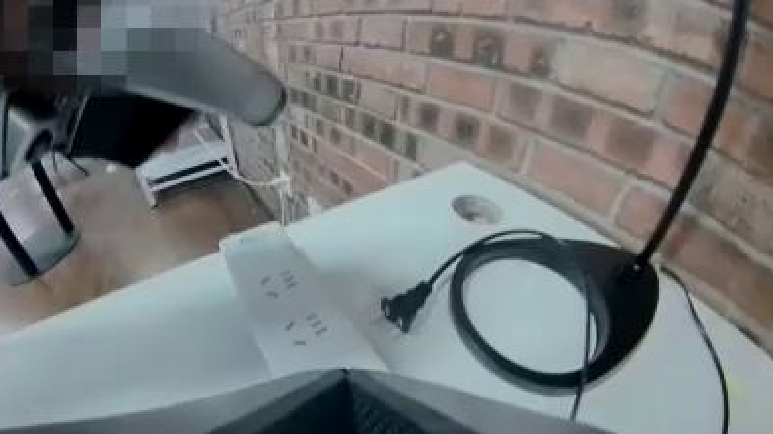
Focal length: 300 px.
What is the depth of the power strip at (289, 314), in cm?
19.0
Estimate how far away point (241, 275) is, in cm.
20.4
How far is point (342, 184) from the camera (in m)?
0.754
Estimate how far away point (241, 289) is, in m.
0.194
